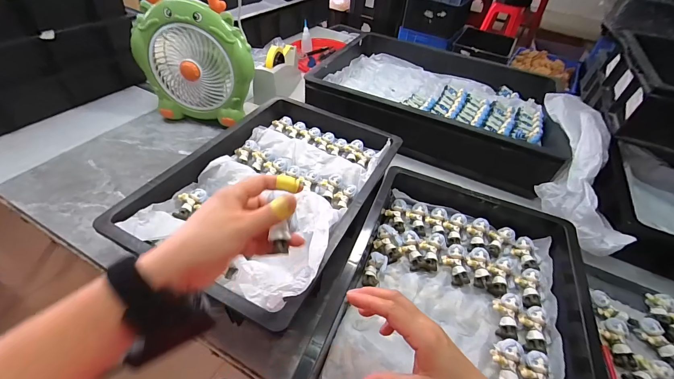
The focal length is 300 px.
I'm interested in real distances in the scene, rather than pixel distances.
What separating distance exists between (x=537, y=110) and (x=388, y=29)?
5.997ft

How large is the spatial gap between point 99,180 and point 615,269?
0.955 m

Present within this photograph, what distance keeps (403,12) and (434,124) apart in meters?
1.864

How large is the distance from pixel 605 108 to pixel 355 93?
1.902 ft

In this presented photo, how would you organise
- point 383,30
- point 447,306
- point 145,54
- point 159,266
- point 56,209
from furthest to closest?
point 383,30
point 145,54
point 56,209
point 447,306
point 159,266

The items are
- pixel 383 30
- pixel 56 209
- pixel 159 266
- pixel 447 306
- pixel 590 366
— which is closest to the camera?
pixel 159 266

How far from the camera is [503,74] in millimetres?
868

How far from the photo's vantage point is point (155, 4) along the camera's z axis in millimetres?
615

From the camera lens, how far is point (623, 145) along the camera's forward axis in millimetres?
671

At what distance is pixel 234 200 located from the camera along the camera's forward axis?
27.4 centimetres

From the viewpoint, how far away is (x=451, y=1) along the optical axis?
1.908m

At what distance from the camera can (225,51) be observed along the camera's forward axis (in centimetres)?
64.3

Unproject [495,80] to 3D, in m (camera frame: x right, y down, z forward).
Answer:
(0.456, -0.316, 0.878)

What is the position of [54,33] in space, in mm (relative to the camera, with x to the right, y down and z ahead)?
(-610, -338, 657)

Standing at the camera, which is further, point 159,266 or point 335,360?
point 335,360

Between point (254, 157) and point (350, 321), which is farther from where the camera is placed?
point (254, 157)

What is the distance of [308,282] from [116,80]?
81.8cm

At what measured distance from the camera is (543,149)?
63.2 centimetres

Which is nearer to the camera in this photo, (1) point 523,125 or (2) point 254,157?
(2) point 254,157

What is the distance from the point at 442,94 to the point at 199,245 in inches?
29.67

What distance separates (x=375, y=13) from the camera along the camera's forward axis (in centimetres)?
229.0

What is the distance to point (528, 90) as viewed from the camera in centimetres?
84.7

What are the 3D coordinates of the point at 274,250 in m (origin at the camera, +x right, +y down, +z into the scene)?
(-0.060, 0.059, 0.292)
